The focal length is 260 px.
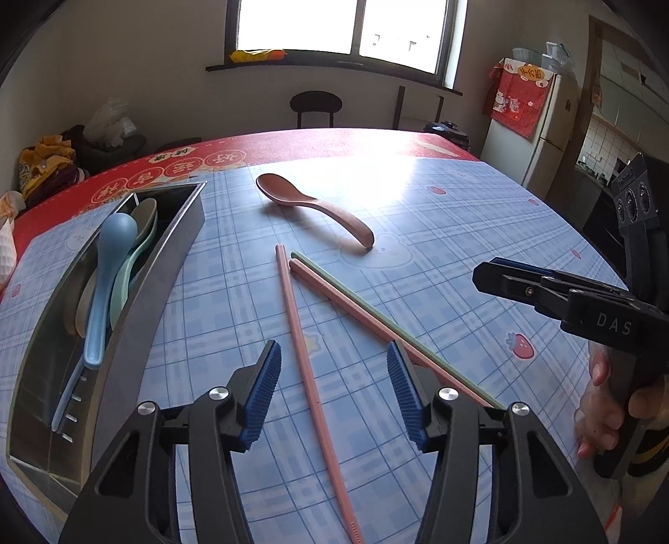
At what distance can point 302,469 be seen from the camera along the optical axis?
10.0 cm

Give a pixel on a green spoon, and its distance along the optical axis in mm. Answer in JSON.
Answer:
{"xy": [133, 259], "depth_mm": 162}

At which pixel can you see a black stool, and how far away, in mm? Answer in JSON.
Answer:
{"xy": [316, 104], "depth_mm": 1008}

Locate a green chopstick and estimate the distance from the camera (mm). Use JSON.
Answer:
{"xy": [389, 322], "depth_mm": 163}

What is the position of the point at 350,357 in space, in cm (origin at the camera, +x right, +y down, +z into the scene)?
(1.1, 4.7, 14.9)

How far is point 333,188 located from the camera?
0.981 ft

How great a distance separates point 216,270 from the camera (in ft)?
0.62

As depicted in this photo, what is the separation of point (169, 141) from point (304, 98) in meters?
0.66

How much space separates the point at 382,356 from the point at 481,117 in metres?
2.14

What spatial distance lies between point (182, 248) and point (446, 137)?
135.2 cm

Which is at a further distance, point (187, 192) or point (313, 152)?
point (313, 152)

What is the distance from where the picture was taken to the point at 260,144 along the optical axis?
0.42m

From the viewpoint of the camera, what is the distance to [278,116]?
3.438ft

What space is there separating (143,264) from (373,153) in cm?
40.0

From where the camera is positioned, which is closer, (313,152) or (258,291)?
(258,291)

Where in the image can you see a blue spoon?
(107, 276)

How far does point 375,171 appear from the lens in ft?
1.17

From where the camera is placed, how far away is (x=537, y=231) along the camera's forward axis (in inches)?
11.90

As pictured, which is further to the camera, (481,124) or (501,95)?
(481,124)

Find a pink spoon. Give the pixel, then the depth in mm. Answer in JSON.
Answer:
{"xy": [311, 204], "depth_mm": 236}

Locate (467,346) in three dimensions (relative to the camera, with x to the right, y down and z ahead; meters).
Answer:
(0.095, 0.048, 0.159)

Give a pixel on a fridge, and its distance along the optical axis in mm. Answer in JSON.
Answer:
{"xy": [514, 148], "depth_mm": 1250}

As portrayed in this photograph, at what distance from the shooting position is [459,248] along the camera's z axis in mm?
239
